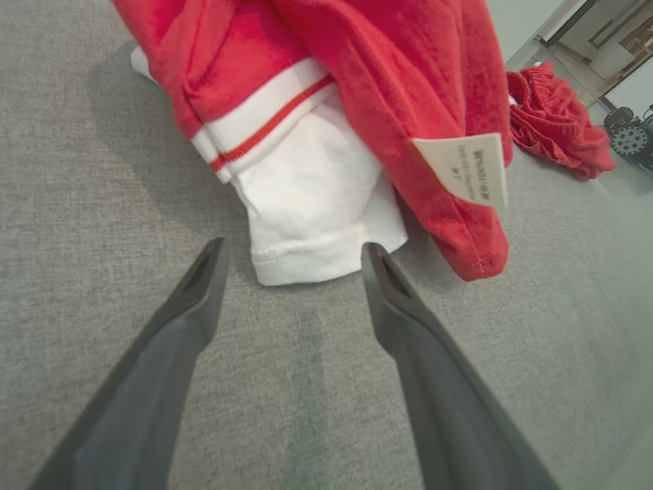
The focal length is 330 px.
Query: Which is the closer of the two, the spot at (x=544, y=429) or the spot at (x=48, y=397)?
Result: The spot at (x=48, y=397)
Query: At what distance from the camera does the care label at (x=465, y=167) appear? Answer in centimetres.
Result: 10.9 centimeters
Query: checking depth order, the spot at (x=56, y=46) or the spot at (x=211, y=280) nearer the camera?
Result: The spot at (x=211, y=280)
